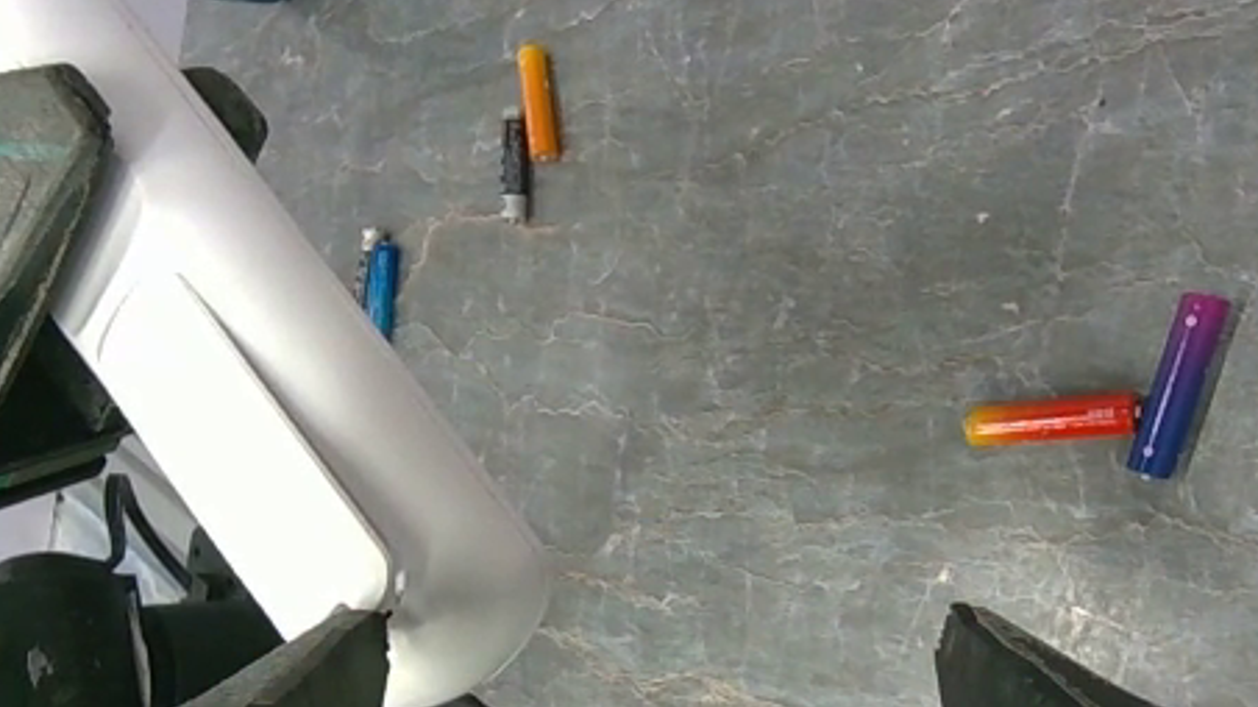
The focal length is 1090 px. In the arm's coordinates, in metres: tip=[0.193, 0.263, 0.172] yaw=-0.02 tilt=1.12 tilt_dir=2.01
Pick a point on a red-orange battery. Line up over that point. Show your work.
Red-orange battery: pixel (1100, 413)
Where the gripper would land: (1097, 593)
Gap right in the image ≈ 0.006 m
Gap up in the image ≈ 0.043 m
Image right, in the arm's axes = (cos(yaw), sin(yaw)) = (cos(-0.02), sin(-0.02)) = (1.000, -0.020)
Image up, in the arm's axes = (-sin(yaw), cos(yaw)) = (0.020, 1.000)
Move = gap right × image right + gap up × image up = 0.006 × (1.000, -0.020) + 0.043 × (0.020, 1.000) = (0.007, 0.043) m
Goal = tip + move = (0.193, 0.263) + (0.007, 0.043) = (0.200, 0.306) m
Distance to move = √(0.007² + 0.043²) = 0.044 m
Lined up before moving (within 0.02 m)? 0.044 ≥ 0.02, so no
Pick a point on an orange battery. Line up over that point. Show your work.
Orange battery: pixel (530, 62)
Where the gripper would land: (1097, 593)
Gap right in the image ≈ -0.196 m
Gap up in the image ≈ 0.191 m
Image right, in the arm's axes = (cos(yaw), sin(yaw)) = (cos(-0.02), sin(-0.02)) = (1.000, -0.020)
Image up, in the arm's axes = (-sin(yaw), cos(yaw)) = (0.020, 1.000)
Move = gap right × image right + gap up × image up = -0.196 × (1.000, -0.020) + 0.191 × (0.020, 1.000) = (-0.192, 0.195) m
Goal = tip + move = (0.193, 0.263) + (-0.192, 0.195) = (0.001, 0.458) m
Distance to move = √((-0.192)² + 0.195²) = 0.274 m
Lined up before moving (within 0.02 m)? 0.274 ≥ 0.02, so no
